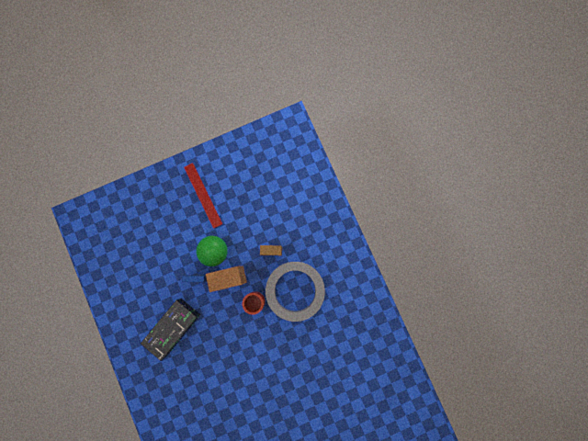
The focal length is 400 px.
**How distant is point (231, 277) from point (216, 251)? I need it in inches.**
2.3

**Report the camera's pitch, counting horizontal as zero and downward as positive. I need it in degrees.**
84

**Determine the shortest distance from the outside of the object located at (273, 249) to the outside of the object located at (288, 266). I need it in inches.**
0.6

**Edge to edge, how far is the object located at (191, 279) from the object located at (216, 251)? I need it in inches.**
0.6

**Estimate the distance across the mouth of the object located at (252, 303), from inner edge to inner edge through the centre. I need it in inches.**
1.2

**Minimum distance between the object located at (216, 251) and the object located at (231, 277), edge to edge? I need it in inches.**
0.4

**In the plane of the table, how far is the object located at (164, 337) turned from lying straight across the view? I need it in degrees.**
51

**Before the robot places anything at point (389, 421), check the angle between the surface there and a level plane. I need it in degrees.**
0

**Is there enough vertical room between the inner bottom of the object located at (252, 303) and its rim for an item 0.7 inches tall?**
yes

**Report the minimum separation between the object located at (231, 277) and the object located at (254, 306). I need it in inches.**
0.8

